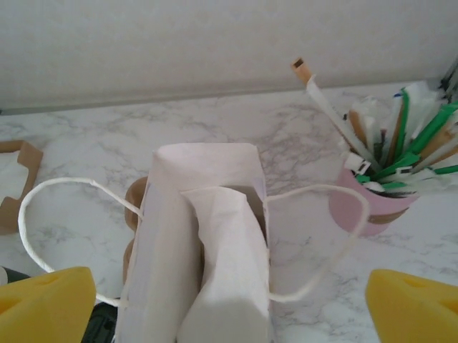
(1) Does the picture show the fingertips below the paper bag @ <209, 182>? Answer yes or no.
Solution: yes
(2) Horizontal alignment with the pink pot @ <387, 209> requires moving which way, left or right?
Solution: right
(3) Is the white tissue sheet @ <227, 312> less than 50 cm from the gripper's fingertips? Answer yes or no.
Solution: yes
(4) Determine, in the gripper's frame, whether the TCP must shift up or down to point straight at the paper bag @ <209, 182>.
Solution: down
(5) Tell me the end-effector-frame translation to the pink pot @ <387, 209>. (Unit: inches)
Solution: right 8.0 in, down 4.8 in, forward 9.6 in
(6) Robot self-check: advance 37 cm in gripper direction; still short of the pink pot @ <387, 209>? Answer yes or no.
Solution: no
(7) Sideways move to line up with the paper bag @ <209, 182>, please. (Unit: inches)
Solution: left 1.0 in
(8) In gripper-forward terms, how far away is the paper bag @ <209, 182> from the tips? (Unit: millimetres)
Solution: 231 mm
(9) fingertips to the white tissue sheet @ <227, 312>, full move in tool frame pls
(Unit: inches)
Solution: left 0.1 in, down 7.5 in, forward 5.6 in
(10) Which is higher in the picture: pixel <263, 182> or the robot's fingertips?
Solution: pixel <263, 182>
